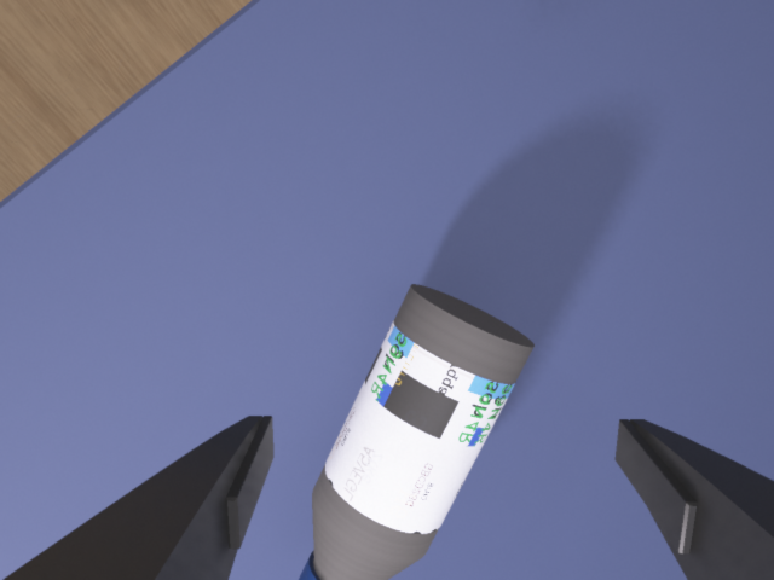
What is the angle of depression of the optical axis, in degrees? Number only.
72
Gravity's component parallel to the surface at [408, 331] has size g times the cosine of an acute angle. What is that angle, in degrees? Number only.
23
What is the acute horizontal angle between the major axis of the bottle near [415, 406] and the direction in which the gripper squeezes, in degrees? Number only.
65
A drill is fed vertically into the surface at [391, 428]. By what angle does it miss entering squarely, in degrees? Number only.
41
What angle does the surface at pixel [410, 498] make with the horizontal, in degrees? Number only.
2
